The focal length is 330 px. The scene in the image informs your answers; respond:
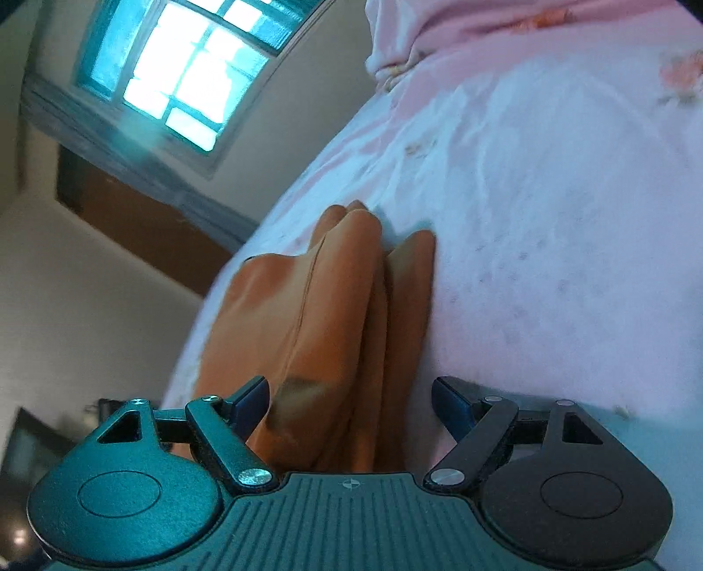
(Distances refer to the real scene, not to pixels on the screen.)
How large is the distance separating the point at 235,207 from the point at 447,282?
201.7 cm

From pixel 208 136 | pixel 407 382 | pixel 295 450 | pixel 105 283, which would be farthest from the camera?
pixel 105 283

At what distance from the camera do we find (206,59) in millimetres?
1309

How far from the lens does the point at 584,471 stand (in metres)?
0.050

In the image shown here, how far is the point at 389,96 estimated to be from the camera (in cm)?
57.0

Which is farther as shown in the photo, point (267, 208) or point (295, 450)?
point (267, 208)

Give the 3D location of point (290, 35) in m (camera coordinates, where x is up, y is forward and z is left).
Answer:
(1.265, 1.138, 0.292)

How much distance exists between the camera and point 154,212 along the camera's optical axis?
2001mm

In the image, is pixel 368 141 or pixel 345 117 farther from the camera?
pixel 345 117

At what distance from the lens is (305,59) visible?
1218mm

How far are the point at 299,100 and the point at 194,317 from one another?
202.8 cm

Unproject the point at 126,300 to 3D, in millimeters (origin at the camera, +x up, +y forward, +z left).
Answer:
(30, 2278, 1904)

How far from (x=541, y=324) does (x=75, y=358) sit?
2829 mm

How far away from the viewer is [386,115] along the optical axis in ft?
1.643

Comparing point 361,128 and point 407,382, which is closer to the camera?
point 407,382

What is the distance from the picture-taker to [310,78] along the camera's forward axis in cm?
129.4

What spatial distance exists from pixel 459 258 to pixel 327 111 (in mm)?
1546

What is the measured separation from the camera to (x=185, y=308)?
2600mm

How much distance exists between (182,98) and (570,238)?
213.9 centimetres

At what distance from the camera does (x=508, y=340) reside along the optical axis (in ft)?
0.449

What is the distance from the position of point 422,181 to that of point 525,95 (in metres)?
0.120

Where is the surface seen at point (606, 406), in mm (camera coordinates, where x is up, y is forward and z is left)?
(-37, 86, -90)

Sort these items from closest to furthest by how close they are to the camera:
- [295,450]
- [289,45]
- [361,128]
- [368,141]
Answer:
[295,450]
[368,141]
[361,128]
[289,45]
